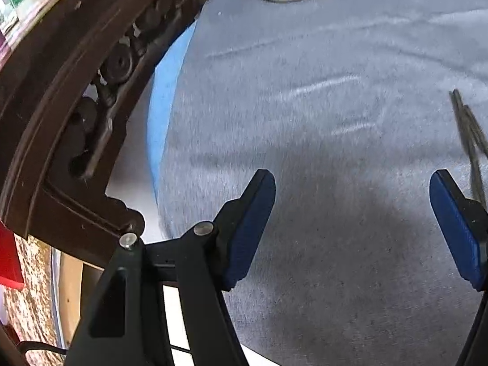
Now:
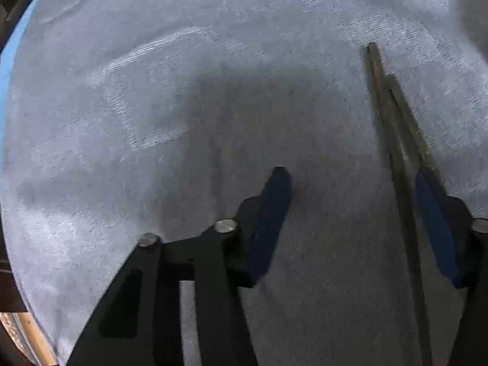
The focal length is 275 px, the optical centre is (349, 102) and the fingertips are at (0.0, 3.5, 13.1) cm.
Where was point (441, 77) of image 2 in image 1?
out of view
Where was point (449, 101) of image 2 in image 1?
out of view
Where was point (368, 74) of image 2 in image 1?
[453, 106]
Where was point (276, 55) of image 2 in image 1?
[406, 95]
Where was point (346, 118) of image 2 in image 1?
[444, 126]
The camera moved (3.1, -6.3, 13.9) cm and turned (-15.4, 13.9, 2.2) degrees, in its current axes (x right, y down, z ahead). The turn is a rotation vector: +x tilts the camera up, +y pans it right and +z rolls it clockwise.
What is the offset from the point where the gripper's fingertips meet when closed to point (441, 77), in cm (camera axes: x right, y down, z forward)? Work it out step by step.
Match in image 1: out of view, so can't triangulate
Estimated depth ≈ 17.1 cm
Right of the camera ≈ 6.0 cm
Down from the camera ≈ -1.6 cm
Offset = (right, down, depth) − fingertips = (6.0, -1.6, 17.1) − (0.0, 3.5, 13.1) = (6.0, -5.1, 4.0) cm
Is that point where the fingertips would close? no
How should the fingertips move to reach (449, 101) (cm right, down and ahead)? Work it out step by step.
Match in image 1: out of view, so can't triangulate
Estimated depth ≈ 16.4 cm
Right of the camera ≈ 6.2 cm
Down from the camera ≈ -0.1 cm
Offset = (right, down, depth) − fingertips = (6.2, -0.1, 16.4) − (0.0, 3.5, 13.1) = (6.2, -3.6, 3.3) cm
Is that point where the fingertips would close? no
